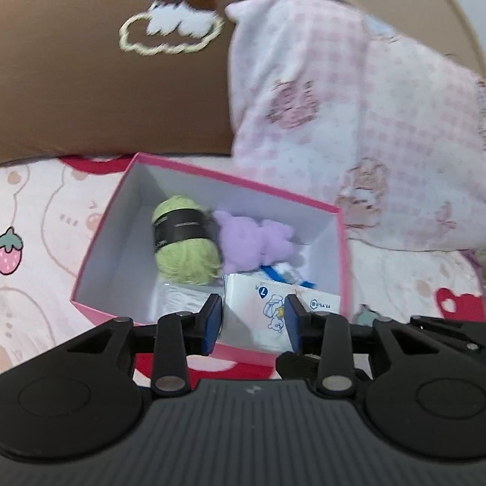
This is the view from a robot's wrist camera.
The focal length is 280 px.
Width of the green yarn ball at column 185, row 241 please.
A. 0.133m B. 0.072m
B.
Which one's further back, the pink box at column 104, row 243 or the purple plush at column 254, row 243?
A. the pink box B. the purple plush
B.
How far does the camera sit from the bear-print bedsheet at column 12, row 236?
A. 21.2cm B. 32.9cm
B.
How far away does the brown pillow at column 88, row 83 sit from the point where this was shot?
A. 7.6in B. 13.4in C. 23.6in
B.
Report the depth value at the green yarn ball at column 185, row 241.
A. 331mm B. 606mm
A.
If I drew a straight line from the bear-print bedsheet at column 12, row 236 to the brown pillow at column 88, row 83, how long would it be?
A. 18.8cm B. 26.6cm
B.
